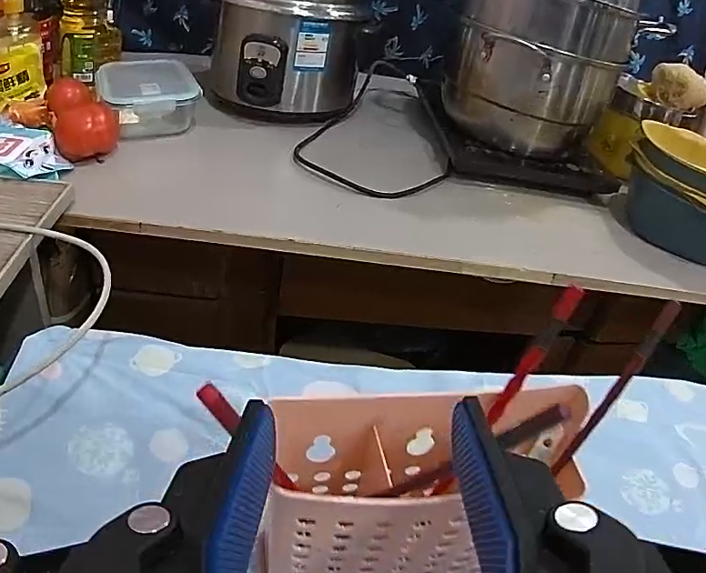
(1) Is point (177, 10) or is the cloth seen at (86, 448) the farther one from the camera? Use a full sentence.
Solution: Of the two, point (177, 10) and the cloth seen at (86, 448), the farther is point (177, 10).
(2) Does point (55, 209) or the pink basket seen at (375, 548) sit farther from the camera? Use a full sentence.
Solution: Of point (55, 209) and the pink basket seen at (375, 548), the one sitting further away is point (55, 209).
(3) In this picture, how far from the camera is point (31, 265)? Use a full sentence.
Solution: The picture puts point (31, 265) at a depth of 584 mm.
